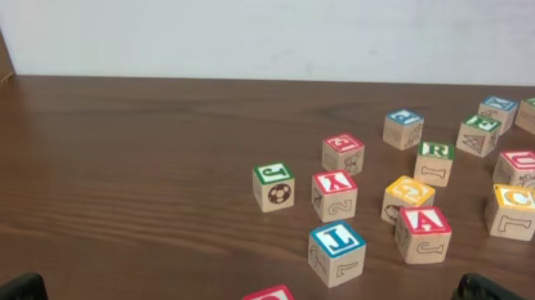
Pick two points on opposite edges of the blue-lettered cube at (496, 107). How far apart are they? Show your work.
Real size ≈ 3.8 cm
Endpoints: (486, 98), (513, 123)
Size in the image = √((513 - 486)² + (123 - 98)²) = 37 px
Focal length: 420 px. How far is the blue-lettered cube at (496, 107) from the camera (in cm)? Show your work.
Depth = focal length · real size / size in the image = 420 · 3.8 / 37 = 43.1 cm
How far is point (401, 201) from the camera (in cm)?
33.2
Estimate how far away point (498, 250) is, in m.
0.318
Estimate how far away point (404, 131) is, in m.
0.432
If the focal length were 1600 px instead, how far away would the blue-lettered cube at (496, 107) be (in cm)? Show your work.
Depth = focal length · real size / size in the image = 1600 · 3.8 / 37 = 164.3 cm
